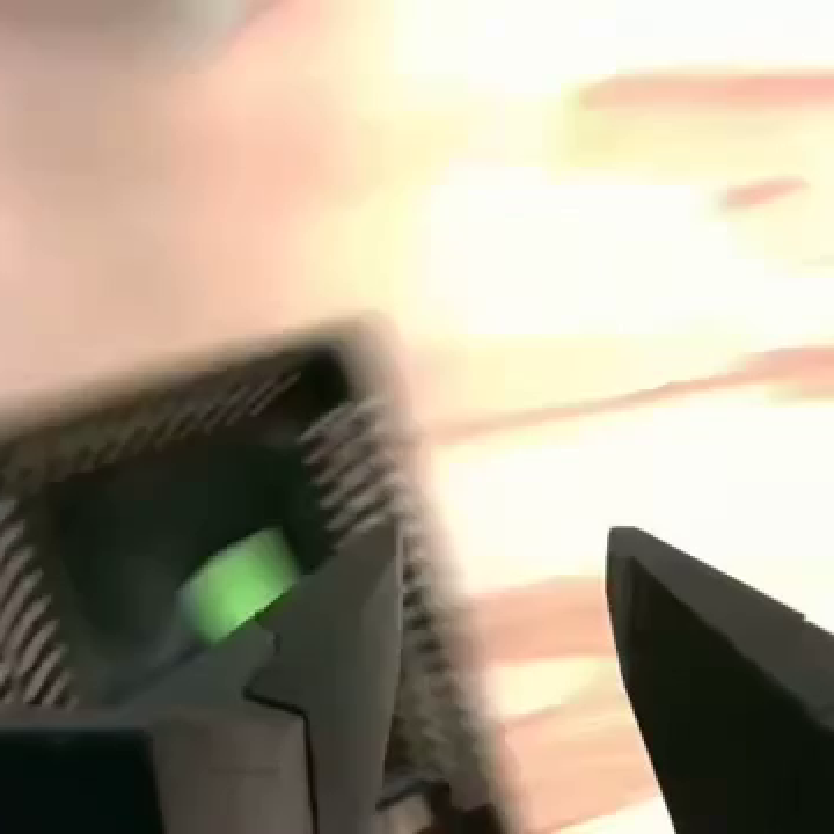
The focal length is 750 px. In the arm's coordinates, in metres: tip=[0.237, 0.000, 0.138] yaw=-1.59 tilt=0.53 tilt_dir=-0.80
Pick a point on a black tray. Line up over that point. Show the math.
Black tray: at (154, 557)
Spot straight below the gripper: (312, 494)
Offset right in the image ≈ -0.045 m
Offset up in the image ≈ -0.017 m
Image right, in the arm's axes = (cos(yaw), sin(yaw)) = (cos(-1.59), sin(-1.59)) = (-0.019, -1.000)
Image up, in the arm's axes = (-sin(yaw), cos(yaw)) = (1.000, -0.019)
Move = offset right · image right + offset up · image up = -0.045 · (-0.019, -1.000) + (-0.017) · (1.000, -0.019) = (-0.016, 0.045) m
Target = tip + move = (0.237, 0.000) + (-0.016, 0.045) = (0.221, 0.045) m
Length of the move = √((-0.016)² + 0.045²) = 0.048 m
Lined up before the move (within 0.02 m)? 0.048 ≥ 0.02, so no
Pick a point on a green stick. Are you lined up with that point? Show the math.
Green stick: at (239, 587)
Spot straight below the gripper: (312, 494)
Offset right in the image ≈ -0.021 m
Offset up in the image ≈ -0.026 m
Image right, in the arm's axes = (cos(yaw), sin(yaw)) = (cos(-1.59), sin(-1.59)) = (-0.019, -1.000)
Image up, in the arm's axes = (-sin(yaw), cos(yaw)) = (1.000, -0.019)
Move = offset right · image right + offset up · image up = -0.021 · (-0.019, -1.000) + (-0.026) · (1.000, -0.019) = (-0.026, 0.021) m
Target = tip + move = (0.237, 0.000) + (-0.026, 0.021) = (0.211, 0.021) m
Length of the move = √((-0.026)² + 0.021²) = 0.033 m
Lined up (within 0.02 m)? 0.033 ≥ 0.02, so no
